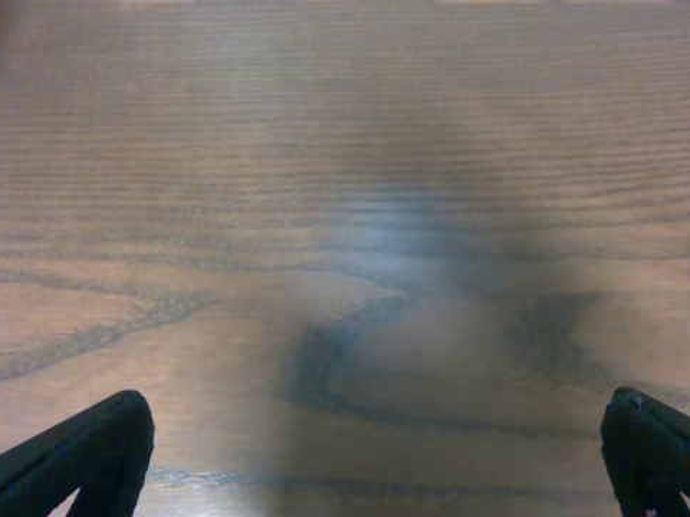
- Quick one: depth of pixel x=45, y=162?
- approx. 0.22 m
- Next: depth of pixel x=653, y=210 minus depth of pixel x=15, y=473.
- approx. 0.14 m
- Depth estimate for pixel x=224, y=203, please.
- approx. 0.21 m
